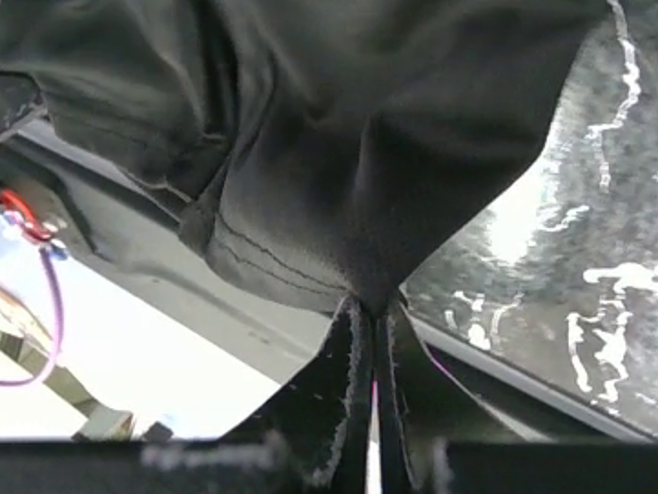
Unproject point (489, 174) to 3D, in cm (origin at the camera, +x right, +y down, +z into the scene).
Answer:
(4.0, -1.8, 17.4)

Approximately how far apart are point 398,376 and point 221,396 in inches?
19.56

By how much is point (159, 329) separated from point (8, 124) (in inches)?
11.33

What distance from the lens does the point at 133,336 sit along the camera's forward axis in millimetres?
604

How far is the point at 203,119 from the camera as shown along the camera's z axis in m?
0.24

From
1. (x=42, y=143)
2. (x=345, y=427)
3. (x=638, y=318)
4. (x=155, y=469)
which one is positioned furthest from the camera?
(x=42, y=143)

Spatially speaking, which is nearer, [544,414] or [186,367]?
[544,414]

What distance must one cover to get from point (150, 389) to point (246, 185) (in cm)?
54.8

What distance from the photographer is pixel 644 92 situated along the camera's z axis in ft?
0.48

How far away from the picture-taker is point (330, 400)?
92 millimetres

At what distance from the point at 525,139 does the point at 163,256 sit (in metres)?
0.29

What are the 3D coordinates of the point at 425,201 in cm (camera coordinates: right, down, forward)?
(2.4, -1.1, 17.5)

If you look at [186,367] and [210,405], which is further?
[210,405]

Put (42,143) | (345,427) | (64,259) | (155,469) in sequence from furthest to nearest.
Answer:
(64,259)
(42,143)
(345,427)
(155,469)

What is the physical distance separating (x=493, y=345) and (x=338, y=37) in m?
0.13

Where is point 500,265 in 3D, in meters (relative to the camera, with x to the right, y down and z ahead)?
(0.055, 0.006, 0.225)

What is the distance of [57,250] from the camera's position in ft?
1.79

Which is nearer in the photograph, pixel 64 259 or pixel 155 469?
pixel 155 469

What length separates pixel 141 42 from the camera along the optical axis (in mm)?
241

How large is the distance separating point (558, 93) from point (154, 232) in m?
0.28

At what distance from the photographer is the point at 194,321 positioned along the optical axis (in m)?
0.47

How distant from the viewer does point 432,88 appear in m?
0.17

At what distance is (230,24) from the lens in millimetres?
217
